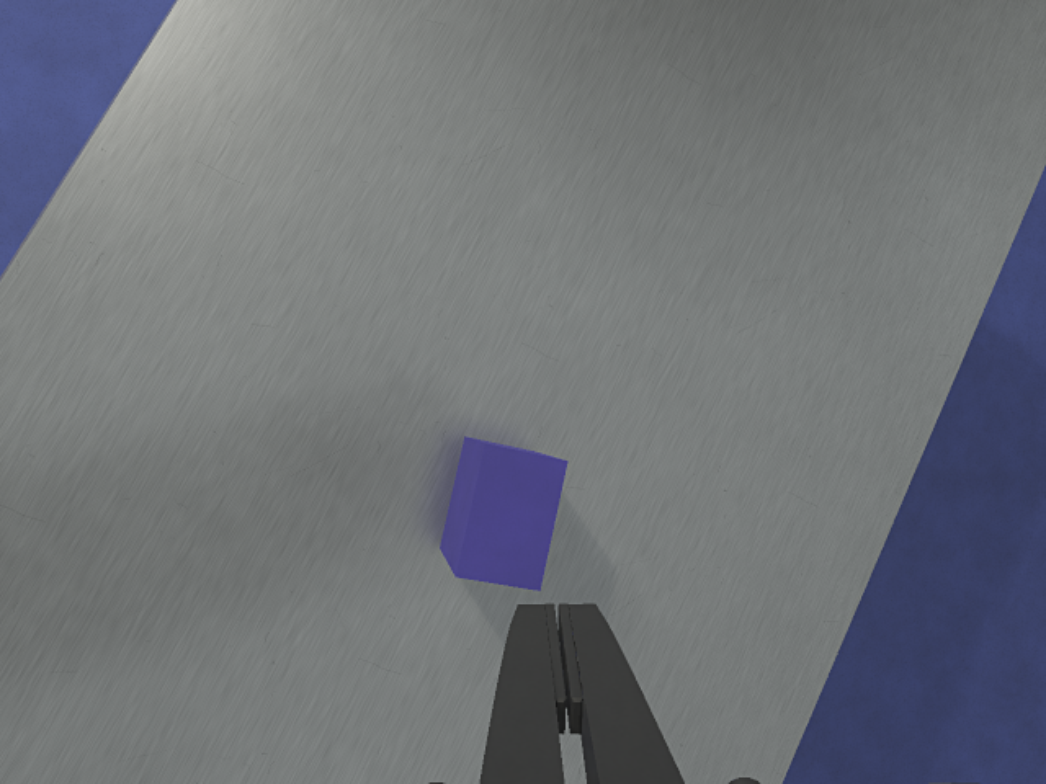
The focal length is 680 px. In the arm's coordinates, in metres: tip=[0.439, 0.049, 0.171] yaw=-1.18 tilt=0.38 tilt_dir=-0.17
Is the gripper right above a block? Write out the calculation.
Block: pixel (502, 513)
Where the gripper would land: (425, 473)
Gap right in the picture ≈ 0.029 m
Gap up in the picture ≈ -0.013 m
Picture right, in the arm's axes = (cos(yaw), sin(yaw)) = (cos(-1.18), sin(-1.18)) = (0.381, -0.925)
Picture up, in the arm's axes = (-sin(yaw), cos(yaw)) = (0.925, 0.381)
Move = gap right × picture right + gap up × picture up = 0.029 × (0.381, -0.925) + (-0.013) × (0.925, 0.381) = (-0.001, -0.032) m
Target = tip + move = (0.439, 0.049) + (-0.001, -0.032) = (0.438, 0.017) m
Length of the move = √((-0.001)² + (-0.032)²) = 0.032 m
Lined up (within 0.02 m)? 0.032 ≥ 0.02, so no
